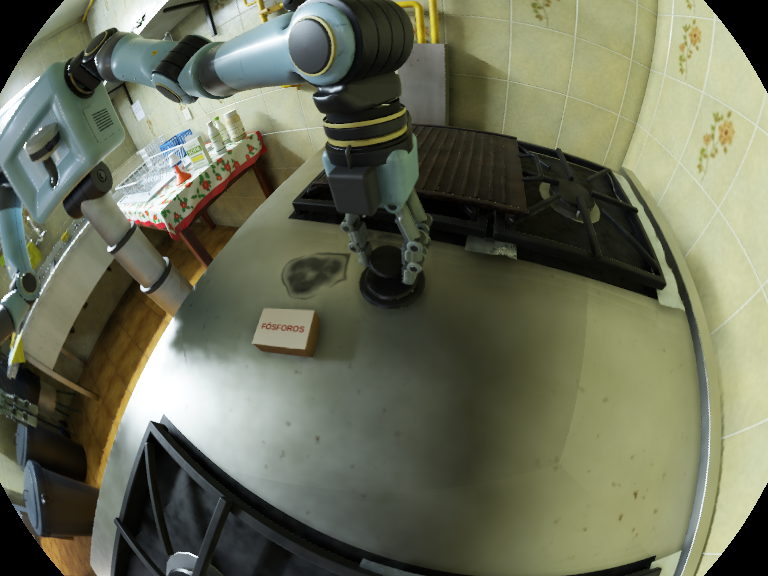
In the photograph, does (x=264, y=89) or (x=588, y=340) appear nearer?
(x=588, y=340)

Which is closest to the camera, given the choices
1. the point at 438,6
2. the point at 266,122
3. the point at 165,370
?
the point at 165,370

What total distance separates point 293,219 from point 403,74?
2.183ft

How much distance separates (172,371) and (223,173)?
3.444 ft

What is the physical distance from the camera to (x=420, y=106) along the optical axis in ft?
2.41

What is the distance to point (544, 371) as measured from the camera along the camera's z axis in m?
0.23

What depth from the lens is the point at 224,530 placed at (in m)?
0.15

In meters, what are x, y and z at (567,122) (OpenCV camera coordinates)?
(0.647, -0.583, 0.619)

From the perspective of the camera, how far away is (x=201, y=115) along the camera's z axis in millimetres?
1060

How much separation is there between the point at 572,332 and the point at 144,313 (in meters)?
2.58

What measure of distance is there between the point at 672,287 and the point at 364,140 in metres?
0.51

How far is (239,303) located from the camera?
1.086ft

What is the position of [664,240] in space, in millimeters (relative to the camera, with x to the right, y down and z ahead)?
(574, -97, 299)

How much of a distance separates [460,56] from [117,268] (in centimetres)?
313.5

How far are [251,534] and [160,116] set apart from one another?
234.3 cm

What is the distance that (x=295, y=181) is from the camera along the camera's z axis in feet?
1.69

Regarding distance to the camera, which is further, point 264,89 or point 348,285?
point 264,89

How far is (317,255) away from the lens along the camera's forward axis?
14.46 inches

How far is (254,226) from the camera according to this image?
435mm

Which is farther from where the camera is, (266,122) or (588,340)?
(266,122)

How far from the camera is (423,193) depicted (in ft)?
1.14

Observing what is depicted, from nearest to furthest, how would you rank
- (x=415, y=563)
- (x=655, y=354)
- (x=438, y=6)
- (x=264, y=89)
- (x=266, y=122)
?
1. (x=415, y=563)
2. (x=655, y=354)
3. (x=438, y=6)
4. (x=264, y=89)
5. (x=266, y=122)

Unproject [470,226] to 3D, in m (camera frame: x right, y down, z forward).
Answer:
(0.116, -0.083, 0.329)
